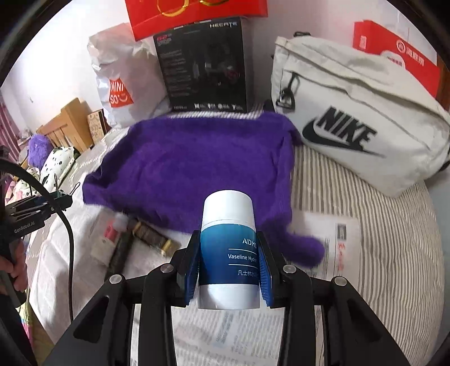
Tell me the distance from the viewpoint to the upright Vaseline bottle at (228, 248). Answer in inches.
3.5 in or so.

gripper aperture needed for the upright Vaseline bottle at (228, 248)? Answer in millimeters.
Somewhere near 33 mm.

